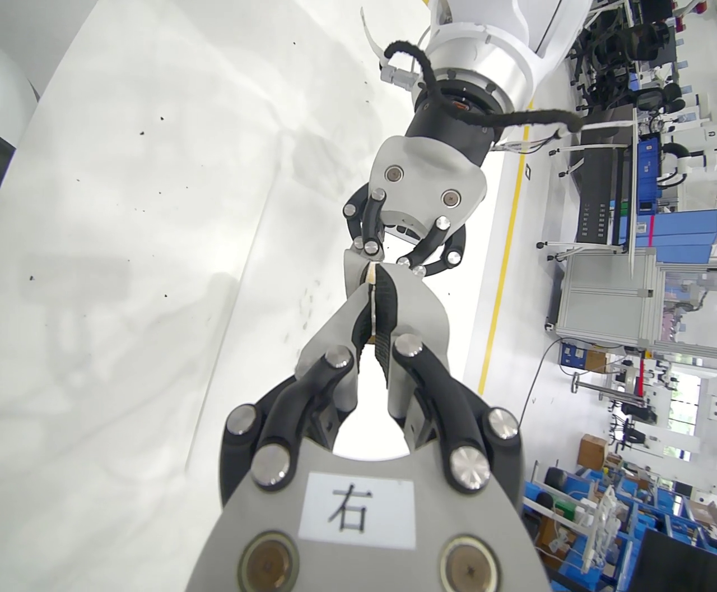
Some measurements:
Depth ordering question: the surface at (177, 299) in front of the surface at (606, 327) relative to the camera? Write 1 for yes and 0 for no.
1
How far off is the surface at (652, 253) from whoever took this picture? Round it.
2.2 m
For my depth test, please say which of the surface at (381, 125) and the surface at (524, 172) is the farther object.
the surface at (524, 172)
Need depth of the surface at (645, 273) from the camera. Round it.
2.2 m
